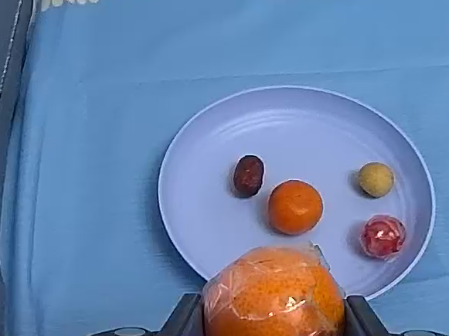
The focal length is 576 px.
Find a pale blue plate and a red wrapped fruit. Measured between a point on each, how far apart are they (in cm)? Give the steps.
Pale blue plate: at (210, 141), depth ~ 44.4 cm
Red wrapped fruit: at (384, 237), depth ~ 38.6 cm
Difference in the image plane ~ 14.2 cm
Depth difference = 44.4 - 38.6 = 5.8 cm
Total distance = sqrt(difference in the image plane**2 + depth difference**2) = sqrt(14.2**2 + 5.8**2) = 15.3 cm
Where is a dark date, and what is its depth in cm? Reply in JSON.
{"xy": [248, 175], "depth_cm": 41.6}
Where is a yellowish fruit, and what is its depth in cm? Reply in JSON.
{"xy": [374, 179], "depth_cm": 42.3}
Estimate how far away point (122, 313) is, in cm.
36.1
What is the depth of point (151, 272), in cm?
38.2
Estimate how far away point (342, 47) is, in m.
0.540
